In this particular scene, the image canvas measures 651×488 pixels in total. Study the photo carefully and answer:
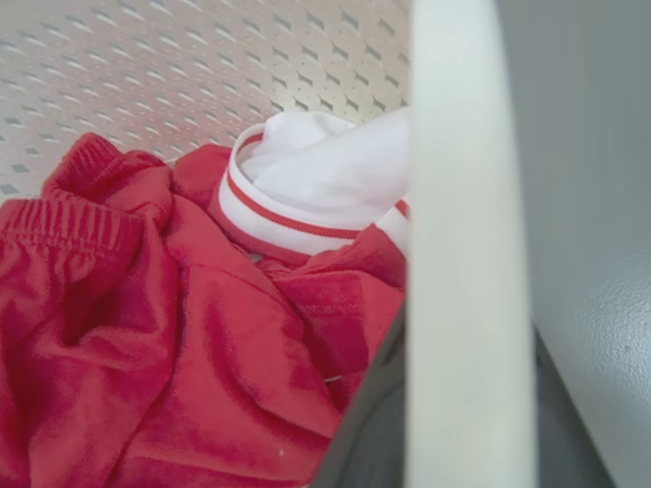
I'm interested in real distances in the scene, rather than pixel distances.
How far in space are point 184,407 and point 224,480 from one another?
27mm

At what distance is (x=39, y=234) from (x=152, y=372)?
55mm

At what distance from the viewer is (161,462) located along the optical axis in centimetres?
16.9

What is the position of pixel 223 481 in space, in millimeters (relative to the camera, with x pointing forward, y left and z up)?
(168, 33, -78)

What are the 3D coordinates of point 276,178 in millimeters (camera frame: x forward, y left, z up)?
(194, 17, 25)

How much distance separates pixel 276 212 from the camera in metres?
0.196

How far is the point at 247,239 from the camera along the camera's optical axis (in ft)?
0.654

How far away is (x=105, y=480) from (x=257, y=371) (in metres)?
0.057

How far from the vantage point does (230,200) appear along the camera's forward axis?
0.201 meters

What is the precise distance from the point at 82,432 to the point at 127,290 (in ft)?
0.157

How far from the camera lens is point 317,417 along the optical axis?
0.502 ft

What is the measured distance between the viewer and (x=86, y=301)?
18.2cm

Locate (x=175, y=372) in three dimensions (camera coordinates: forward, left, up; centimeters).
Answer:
(17.9, 4.9, -4.4)

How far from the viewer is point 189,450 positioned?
0.167 meters

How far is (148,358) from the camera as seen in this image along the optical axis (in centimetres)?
17.6

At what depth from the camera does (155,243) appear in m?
0.195

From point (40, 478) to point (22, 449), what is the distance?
1.2cm

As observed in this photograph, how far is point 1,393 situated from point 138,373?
0.035 meters
